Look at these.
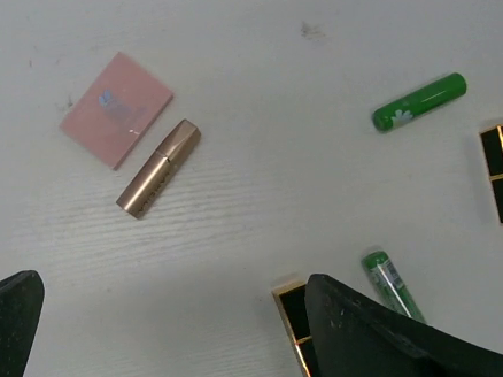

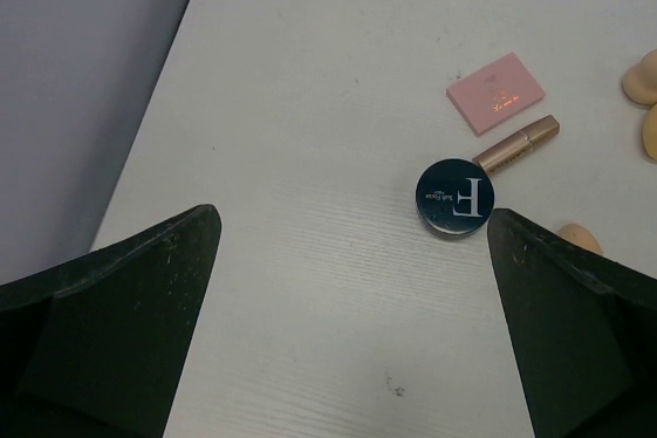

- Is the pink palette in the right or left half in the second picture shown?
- right
